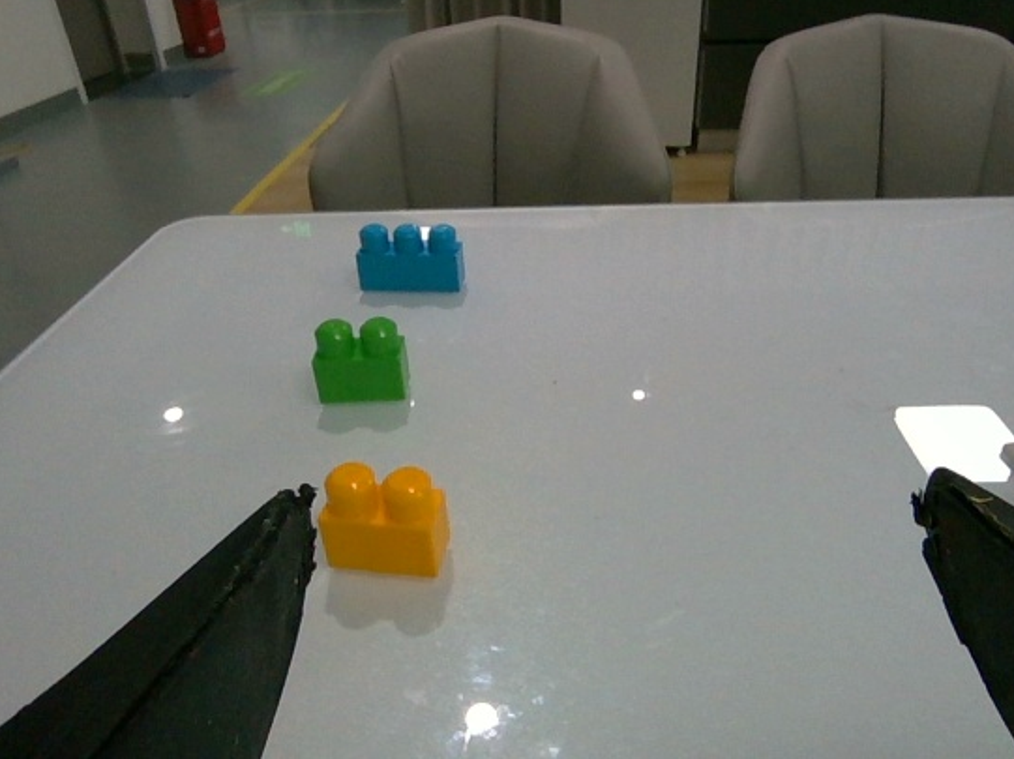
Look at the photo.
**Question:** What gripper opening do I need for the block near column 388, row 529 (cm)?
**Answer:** around 6.8 cm

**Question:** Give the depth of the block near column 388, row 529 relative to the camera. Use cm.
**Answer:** around 39.1 cm

